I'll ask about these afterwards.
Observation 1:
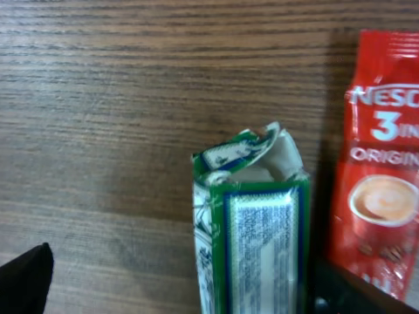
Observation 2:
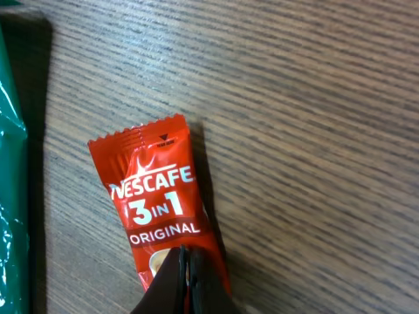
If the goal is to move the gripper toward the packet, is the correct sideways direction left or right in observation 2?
left
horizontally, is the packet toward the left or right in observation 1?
right
